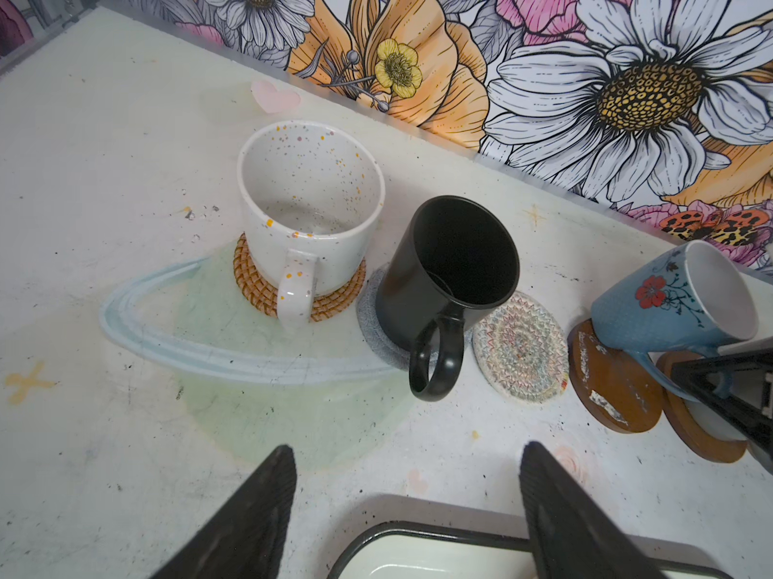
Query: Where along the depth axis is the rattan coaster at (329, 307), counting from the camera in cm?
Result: About 26.8 cm.
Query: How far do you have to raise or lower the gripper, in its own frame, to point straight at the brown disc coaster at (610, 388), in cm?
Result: Down 14.4 cm.
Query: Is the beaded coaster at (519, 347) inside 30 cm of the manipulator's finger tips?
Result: Yes.
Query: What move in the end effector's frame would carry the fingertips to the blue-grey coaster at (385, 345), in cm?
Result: Left 1.9 cm, then down 8.0 cm, then forward 15.9 cm.
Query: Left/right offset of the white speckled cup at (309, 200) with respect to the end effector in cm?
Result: Left 8.3 cm.
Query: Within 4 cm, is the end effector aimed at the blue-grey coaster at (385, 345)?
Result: No.
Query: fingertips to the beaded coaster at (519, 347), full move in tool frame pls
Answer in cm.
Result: Right 10.7 cm, then down 10.6 cm, then forward 18.8 cm.
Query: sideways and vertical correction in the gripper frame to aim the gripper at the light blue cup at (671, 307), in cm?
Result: Right 21.4 cm, then down 4.9 cm.
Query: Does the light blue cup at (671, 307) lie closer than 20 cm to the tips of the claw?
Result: No.
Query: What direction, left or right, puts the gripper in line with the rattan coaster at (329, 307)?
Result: Left.
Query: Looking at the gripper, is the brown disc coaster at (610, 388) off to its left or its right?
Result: Right.
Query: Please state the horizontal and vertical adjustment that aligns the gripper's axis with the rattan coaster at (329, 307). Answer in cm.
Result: Left 6.4 cm, then down 5.2 cm.
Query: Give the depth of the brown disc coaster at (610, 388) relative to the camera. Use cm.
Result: About 31.8 cm.
